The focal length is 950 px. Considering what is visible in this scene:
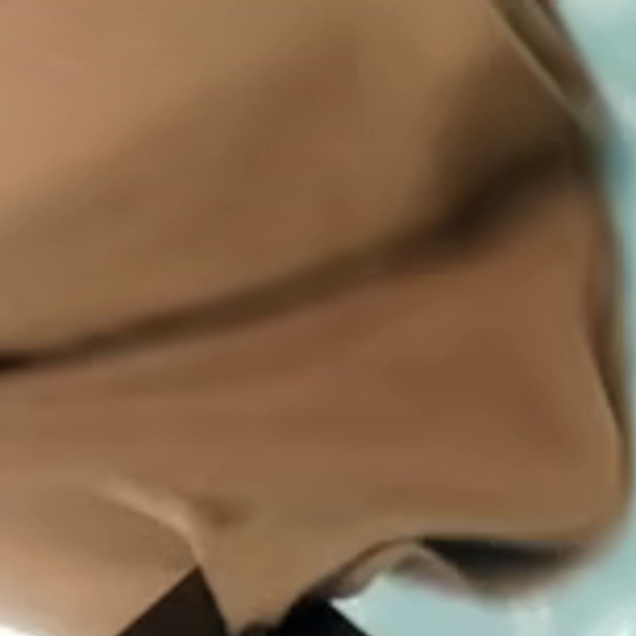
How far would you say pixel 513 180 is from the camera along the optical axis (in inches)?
8.19

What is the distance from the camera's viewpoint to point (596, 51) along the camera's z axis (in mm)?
191

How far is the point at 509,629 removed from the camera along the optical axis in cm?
25.2

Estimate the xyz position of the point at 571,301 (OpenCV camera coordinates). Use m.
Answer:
(0.054, -0.003, 0.210)

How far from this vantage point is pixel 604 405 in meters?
0.213

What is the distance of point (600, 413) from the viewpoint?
214 mm

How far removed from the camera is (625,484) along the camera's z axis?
216 mm

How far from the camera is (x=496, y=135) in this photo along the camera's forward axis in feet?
0.673

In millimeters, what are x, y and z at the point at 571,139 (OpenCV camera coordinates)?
(50, -35, 199)

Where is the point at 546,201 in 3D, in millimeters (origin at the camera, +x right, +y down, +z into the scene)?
(47, -24, 207)

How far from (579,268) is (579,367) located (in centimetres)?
2.2

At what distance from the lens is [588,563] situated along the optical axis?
0.750 ft

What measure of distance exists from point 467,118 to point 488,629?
0.136 metres

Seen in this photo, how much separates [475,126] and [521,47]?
0.057ft

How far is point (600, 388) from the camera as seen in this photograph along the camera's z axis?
212 millimetres

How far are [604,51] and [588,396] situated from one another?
0.235ft
